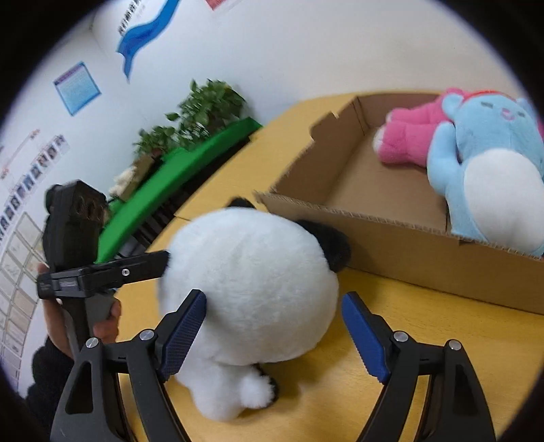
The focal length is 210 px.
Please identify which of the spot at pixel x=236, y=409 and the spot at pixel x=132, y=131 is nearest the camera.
The spot at pixel x=236, y=409
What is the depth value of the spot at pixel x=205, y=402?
11.9 centimeters
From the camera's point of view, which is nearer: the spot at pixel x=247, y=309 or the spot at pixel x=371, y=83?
The spot at pixel x=247, y=309
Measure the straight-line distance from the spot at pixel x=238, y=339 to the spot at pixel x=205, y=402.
7.4 centimeters
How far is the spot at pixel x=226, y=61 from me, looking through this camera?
83.9 centimeters
